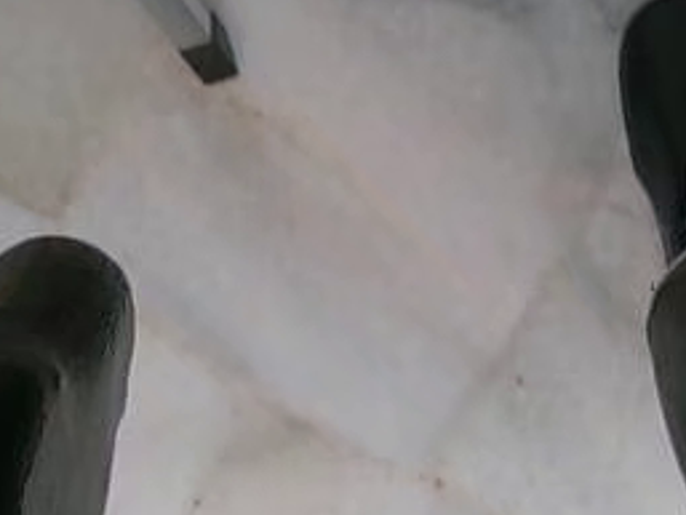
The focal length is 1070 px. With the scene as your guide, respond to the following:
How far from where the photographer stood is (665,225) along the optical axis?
55.3 centimetres

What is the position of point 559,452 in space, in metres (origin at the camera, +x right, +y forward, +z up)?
(0.122, 0.601, -0.110)

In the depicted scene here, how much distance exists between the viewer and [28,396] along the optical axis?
71mm

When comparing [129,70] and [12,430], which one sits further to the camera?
[129,70]

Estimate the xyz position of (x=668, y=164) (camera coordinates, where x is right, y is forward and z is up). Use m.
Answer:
(0.164, 0.539, 0.046)

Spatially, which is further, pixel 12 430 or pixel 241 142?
pixel 241 142

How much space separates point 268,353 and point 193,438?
0.071 m

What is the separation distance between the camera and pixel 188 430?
0.632m

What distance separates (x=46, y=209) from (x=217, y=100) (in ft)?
0.389

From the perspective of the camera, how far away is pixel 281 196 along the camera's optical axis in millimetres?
600

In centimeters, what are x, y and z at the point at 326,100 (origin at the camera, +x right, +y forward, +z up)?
(-0.8, 58.3, 8.5)

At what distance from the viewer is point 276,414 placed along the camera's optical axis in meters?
0.623

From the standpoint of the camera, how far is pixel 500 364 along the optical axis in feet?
1.966

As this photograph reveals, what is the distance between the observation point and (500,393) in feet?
1.974

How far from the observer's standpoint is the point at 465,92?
57.3 centimetres

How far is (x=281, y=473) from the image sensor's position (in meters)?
0.628

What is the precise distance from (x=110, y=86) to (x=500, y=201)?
0.225m

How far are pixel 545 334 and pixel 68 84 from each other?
301 mm

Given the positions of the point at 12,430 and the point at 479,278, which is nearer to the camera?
the point at 12,430

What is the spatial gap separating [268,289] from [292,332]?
0.092 feet

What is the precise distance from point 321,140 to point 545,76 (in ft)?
0.410
